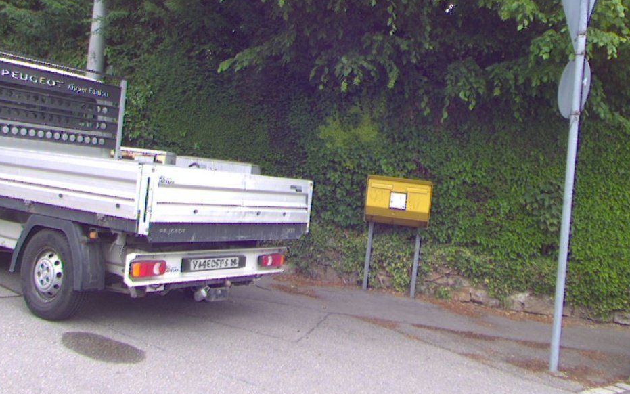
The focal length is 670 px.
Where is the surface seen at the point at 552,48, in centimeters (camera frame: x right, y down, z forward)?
(258, -155, 712)

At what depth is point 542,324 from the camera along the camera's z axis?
27.8 ft

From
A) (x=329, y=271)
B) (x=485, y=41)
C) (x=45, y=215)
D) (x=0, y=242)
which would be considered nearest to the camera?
(x=45, y=215)

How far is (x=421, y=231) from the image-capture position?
29.4 ft

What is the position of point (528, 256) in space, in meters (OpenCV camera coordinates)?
(2.85, 0.77, 8.87)

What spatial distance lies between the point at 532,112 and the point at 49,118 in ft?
19.8

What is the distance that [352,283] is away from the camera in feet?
30.3

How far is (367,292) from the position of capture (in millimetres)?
8851

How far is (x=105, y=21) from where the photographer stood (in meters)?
9.72

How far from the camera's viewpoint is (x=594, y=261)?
881 cm

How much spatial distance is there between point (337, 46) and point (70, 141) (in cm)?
330

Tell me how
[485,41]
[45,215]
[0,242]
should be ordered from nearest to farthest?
[45,215], [0,242], [485,41]

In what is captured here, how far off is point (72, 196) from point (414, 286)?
16.5 feet

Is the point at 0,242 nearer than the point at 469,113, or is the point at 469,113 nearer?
the point at 0,242

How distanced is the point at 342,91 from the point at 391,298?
2725 millimetres

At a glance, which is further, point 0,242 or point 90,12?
point 90,12

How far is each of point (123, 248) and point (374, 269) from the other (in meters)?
4.60

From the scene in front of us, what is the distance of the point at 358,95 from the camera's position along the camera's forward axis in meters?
8.94

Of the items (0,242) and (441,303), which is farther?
(441,303)

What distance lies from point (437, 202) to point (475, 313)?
4.79ft

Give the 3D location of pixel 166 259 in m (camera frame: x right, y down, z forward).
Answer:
(-1.44, 0.58, 6.56)

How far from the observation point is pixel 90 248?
5375mm

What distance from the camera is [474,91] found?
785cm
